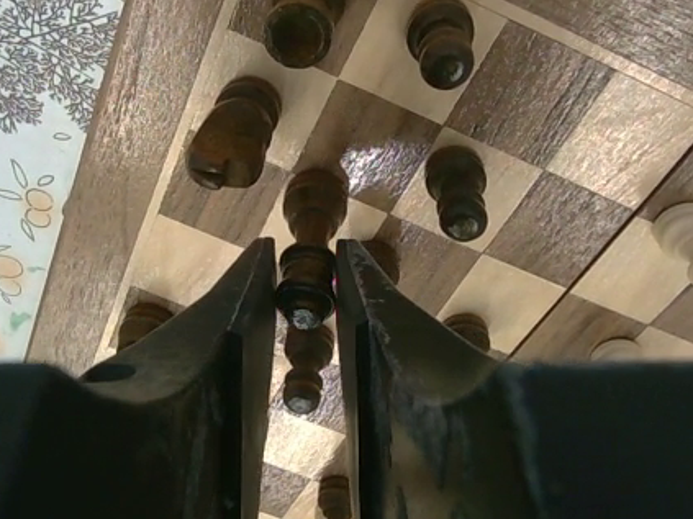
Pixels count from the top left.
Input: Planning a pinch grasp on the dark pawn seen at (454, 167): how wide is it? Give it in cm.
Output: 1.3
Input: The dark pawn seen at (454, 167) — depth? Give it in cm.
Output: 16.1
